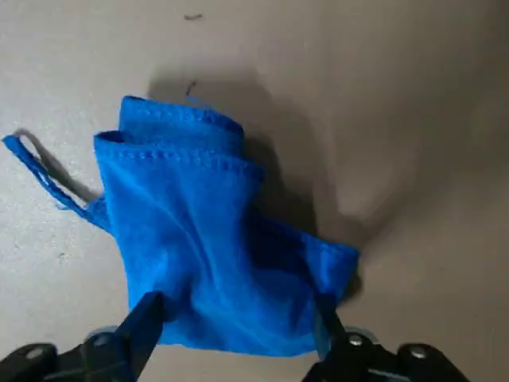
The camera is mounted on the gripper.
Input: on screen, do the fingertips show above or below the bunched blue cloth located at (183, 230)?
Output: The fingertips appear below the bunched blue cloth located at (183, 230) in the image.
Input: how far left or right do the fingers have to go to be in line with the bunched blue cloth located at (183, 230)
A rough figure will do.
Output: Should be 2 centimetres left.
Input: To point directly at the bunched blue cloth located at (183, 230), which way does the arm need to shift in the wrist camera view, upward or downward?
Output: Up, in its own frame.
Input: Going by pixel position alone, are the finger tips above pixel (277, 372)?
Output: Yes.
